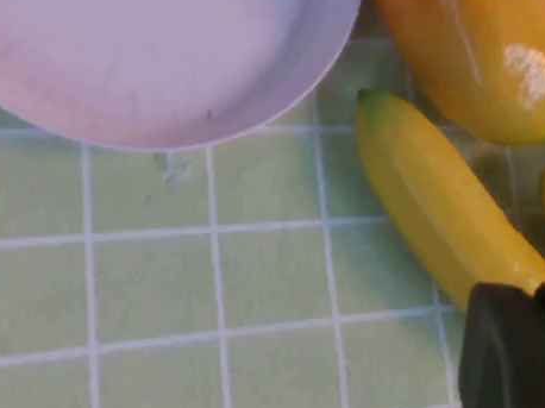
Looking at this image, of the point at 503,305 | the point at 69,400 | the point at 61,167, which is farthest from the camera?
the point at 61,167

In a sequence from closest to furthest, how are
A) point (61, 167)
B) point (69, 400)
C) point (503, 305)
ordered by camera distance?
point (503, 305) → point (69, 400) → point (61, 167)

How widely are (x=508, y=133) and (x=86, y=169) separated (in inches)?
7.13

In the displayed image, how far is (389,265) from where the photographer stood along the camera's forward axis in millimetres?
293

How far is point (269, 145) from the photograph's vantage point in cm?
33.0

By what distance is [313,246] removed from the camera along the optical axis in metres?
0.290

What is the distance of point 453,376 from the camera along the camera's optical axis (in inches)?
11.07

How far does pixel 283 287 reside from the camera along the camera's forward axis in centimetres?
27.3

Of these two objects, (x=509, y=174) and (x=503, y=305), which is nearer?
(x=503, y=305)

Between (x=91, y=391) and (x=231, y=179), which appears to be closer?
(x=91, y=391)

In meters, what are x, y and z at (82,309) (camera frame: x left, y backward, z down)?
(0.067, -0.255, 0.037)

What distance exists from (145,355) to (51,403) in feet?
0.111

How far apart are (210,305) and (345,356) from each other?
54mm

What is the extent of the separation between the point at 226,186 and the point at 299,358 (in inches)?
3.29

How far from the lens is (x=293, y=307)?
268mm

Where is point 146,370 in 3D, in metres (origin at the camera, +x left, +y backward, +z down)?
(0.043, -0.248, 0.057)

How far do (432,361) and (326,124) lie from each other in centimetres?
12.1

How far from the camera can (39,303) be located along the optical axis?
0.835ft

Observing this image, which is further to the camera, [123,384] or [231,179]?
[231,179]

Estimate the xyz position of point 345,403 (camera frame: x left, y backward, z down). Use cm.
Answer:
(-2.7, -26.7, 7.3)

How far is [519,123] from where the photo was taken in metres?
0.306

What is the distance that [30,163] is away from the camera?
1.007 ft

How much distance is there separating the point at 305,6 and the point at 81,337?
0.175 meters
